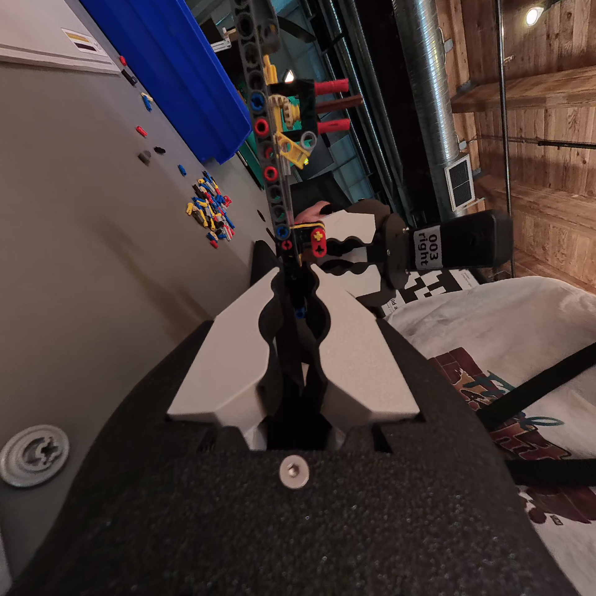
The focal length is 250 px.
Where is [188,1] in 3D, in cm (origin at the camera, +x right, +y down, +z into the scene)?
(-203.7, -550.5, 464.1)

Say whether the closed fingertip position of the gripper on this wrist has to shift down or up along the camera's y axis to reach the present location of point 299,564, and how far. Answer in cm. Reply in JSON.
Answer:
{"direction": "down", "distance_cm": 5.6}

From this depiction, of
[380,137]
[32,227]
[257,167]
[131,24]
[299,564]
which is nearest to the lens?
[299,564]

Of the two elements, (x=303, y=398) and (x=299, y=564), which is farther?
(x=303, y=398)

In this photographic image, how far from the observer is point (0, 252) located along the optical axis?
0.363 feet

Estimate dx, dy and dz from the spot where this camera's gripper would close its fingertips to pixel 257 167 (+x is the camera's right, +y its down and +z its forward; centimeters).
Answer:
(-15.4, -48.2, 79.8)

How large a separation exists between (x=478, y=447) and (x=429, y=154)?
181.41 inches

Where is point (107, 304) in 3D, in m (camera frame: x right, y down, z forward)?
(-0.110, 0.004, 0.144)

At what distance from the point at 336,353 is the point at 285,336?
76 mm

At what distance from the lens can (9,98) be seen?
15.2cm

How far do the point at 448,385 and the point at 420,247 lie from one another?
206 millimetres

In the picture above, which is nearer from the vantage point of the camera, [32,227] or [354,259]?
[32,227]

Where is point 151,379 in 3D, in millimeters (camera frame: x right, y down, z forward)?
(-42, 24, 73)

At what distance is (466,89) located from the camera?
3.501m

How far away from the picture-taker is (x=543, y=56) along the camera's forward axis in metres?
2.517

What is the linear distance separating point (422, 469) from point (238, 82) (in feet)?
16.575

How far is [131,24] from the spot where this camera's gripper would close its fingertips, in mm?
427

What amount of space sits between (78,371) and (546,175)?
464.9 centimetres

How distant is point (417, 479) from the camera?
0.160ft

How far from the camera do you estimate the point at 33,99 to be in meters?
0.168

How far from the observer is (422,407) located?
6.6 centimetres

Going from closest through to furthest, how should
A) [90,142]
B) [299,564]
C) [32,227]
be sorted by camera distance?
[299,564] < [32,227] < [90,142]

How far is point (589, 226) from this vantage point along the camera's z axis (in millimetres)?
2597

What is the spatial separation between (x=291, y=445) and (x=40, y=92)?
1.029 feet

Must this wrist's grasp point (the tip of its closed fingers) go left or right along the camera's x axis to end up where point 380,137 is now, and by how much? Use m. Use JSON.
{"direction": "right", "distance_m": 1.629}

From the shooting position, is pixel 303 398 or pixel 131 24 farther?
pixel 131 24

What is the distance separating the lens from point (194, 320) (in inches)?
8.06
